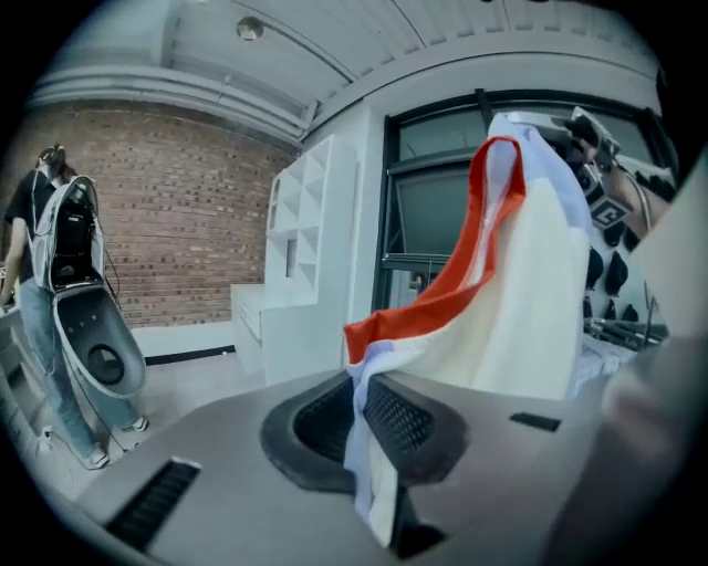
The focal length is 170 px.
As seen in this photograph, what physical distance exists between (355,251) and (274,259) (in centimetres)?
98.8

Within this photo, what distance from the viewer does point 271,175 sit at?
160.3 cm

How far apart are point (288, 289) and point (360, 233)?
0.766m

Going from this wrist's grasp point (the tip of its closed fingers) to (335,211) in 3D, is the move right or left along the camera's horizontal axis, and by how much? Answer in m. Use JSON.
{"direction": "left", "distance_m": 0.143}

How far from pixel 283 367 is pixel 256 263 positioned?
1.267 metres

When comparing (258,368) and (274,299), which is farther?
(258,368)

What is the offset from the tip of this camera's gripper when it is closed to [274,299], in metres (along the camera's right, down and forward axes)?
(-0.537, 0.047, 0.906)

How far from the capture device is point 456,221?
1.175 meters

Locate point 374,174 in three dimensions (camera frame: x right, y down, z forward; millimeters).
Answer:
(150, -924, 1250)

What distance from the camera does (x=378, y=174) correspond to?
1.293 metres

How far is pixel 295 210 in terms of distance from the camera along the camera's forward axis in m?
1.482

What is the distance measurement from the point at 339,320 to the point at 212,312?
1334mm

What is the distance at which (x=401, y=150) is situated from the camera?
1400 mm

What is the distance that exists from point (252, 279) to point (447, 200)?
79.97 inches

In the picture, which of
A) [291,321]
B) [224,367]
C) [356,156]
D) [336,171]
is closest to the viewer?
[291,321]

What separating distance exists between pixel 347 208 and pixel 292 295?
0.743 meters

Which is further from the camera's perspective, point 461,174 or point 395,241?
point 395,241

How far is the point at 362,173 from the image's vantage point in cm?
115.7

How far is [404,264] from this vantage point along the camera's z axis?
4.169 feet

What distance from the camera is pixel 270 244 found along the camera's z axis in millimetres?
1621

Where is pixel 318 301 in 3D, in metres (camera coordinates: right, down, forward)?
(-0.238, 0.109, 1.011)

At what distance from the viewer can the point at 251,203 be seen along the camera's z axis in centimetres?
151.3

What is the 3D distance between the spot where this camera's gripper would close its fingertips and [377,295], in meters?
1.353

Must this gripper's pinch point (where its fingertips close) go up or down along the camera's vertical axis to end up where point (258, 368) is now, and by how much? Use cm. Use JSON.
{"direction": "down", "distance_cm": 71.5}

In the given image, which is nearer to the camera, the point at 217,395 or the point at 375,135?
the point at 217,395

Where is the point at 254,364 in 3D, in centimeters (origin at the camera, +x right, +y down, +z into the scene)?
(-89.9, 71.6, 126.0)

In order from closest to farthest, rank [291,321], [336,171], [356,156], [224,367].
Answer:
[291,321], [336,171], [356,156], [224,367]
